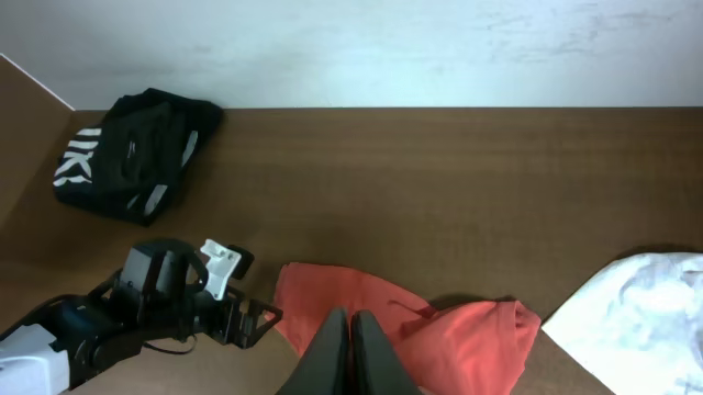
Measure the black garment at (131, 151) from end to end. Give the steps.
True size ≈ 30.8 cm
Opposite edges: (93, 212), (169, 94)
Size in the image = √((169 - 93)² + (212 - 94)²) = 140 px
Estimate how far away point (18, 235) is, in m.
0.802
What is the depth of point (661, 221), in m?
0.552
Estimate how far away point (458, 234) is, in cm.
60.5
